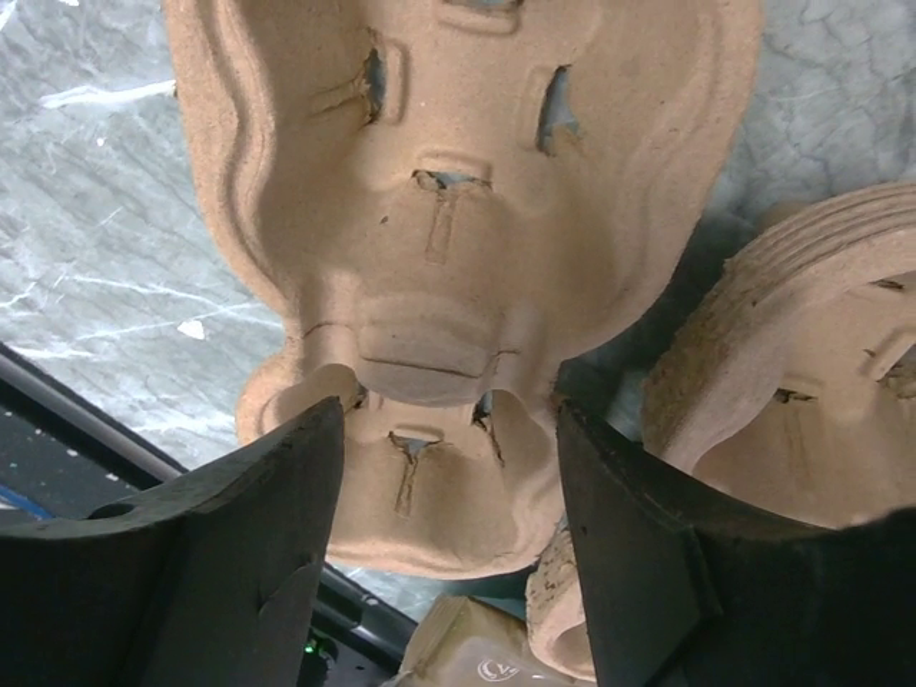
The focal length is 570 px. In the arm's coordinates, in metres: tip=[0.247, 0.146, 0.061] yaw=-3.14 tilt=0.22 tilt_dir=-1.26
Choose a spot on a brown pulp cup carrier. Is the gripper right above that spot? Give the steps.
Brown pulp cup carrier: pixel (444, 244)
Where the gripper would land: (449, 405)
Offset right in the picture: about -0.003 m
Offset up in the picture: about 0.037 m
Picture right, in the arm's axes = (cos(yaw), sin(yaw)) = (cos(-3.14), sin(-3.14)) = (-1.000, -0.002)
Picture up, in the arm's axes = (-sin(yaw), cos(yaw)) = (0.002, -1.000)
Move = offset right * picture right + offset up * picture up = -0.003 * (-1.000, -0.002) + 0.037 * (0.002, -1.000) = (0.003, -0.037) m
Target = tip + move = (0.247, 0.146) + (0.003, -0.037) = (0.250, 0.109) m
Length of the move = sqrt(0.003^2 + (-0.037)^2) = 0.037 m
Lined up (within 0.02 m)? 0.037 >= 0.02, so no
